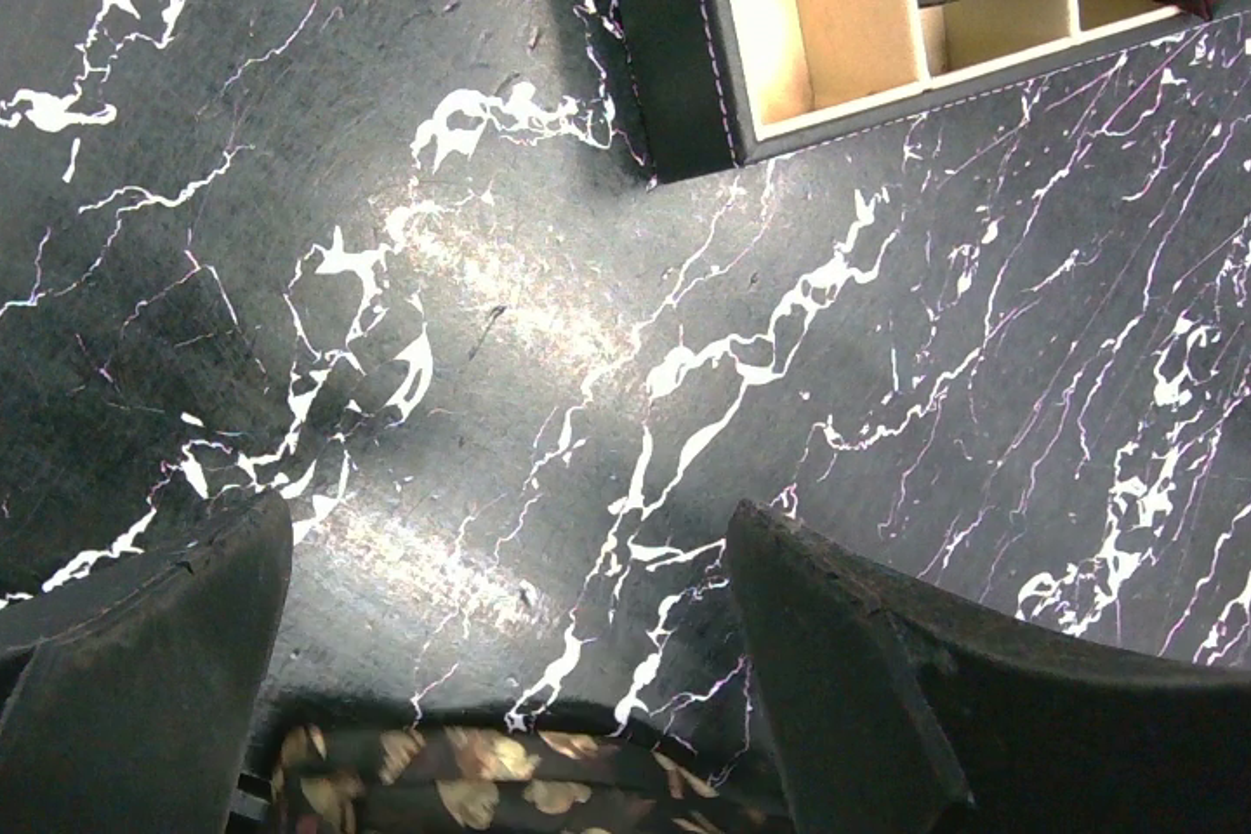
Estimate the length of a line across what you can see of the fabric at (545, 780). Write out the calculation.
Real span ~ 15.7 cm
Edges: (271, 780), (701, 780)
Span in the image = 701 - 271 = 430 px
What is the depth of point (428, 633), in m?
0.248
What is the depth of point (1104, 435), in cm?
32.8
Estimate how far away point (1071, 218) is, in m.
0.300
